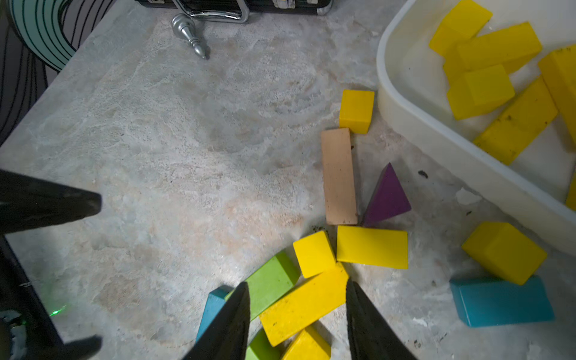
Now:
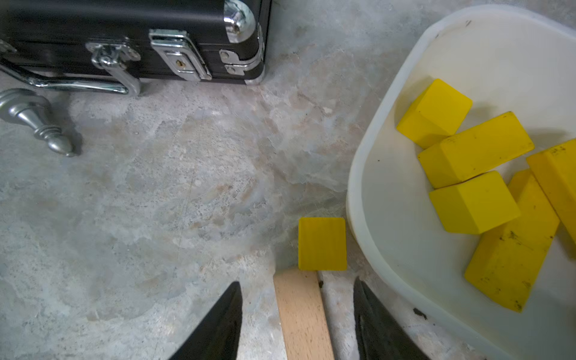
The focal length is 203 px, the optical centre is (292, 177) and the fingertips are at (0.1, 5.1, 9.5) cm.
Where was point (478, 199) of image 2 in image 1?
[480, 82]
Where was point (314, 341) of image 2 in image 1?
[342, 170]
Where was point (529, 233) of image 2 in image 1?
[525, 118]
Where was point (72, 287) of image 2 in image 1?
[201, 132]
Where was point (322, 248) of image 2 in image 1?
[355, 109]
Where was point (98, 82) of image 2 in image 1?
[224, 12]
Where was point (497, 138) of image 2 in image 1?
[508, 41]
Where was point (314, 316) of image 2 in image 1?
[344, 157]
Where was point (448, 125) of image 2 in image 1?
[467, 31]
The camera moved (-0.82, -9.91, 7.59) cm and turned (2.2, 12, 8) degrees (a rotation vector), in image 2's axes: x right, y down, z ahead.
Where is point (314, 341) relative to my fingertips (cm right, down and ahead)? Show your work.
Match in image 1: (342, 170)
Lens distortion: small
Corrected for the turn = (342, 170) rotated by (-2.2, -12, -8) degrees = (298, 174)
Parallax in y = 174 - 341 = -167 px
Pixels from centre = 174 - 177 = -3 px
Depth = (focal length · move down - pixels from centre · move ahead) / parallax = (203 · (-9.91) - (-3) · 7.59) / (-167) = (-2011.73 - (-22.77)) / (-167) = -1988.96 / (-167) = 11.9 cm
Right of the camera ≈ 1.3 cm
Down from the camera ≈ 9.0 cm
From the fingertips = (right, down, depth) - fingertips = (1.3, 9.0, 11.9) - (0.1, 5.1, 9.5) = (1.2, 3.9, 2.4) cm
Is that point where the fingertips would close? no
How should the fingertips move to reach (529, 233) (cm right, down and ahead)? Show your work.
Match in image 1: (525, 118)
Lens distortion: small
Corrected for the turn = (525, 118) rotated by (-2.2, -12, -8) degrees = (435, 113)
Parallax in y = 113 - 233 = -120 px
Pixels from centre = 113 - 177 = -64 px
Depth = (focal length · move down - pixels from centre · move ahead) / parallax = (203 · (-9.91) - (-64) · 7.59) / (-120) = (-2011.73 - (-485.76)) / (-120) = -1525.97 / (-120) = 12.7 cm
Right of the camera ≈ 14.9 cm
Down from the camera ≈ 3.3 cm
From the fingertips = (right, down, depth) - fingertips = (14.9, 3.3, 12.7) - (0.1, 5.1, 9.5) = (14.8, -1.8, 3.2) cm
Is that point where the fingertips would close? no
